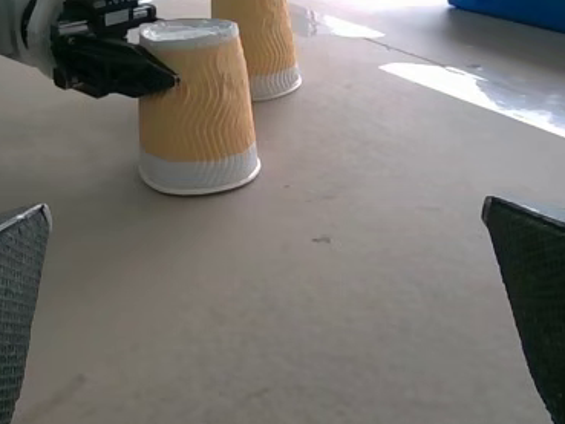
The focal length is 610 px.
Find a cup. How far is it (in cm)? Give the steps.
Position in the image: (196, 126)
Endpoints: (199, 19), (199, 193)
Size in pixels = 193 - 19 = 174 px
Actual size ≈ 9.8 cm
Distance from the camera = focal length * actual size / size in pixels = 610 * 9.8 / 174 = 34.4 cm
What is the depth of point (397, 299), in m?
0.255
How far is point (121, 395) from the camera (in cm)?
22.7
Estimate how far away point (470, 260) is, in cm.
27.1
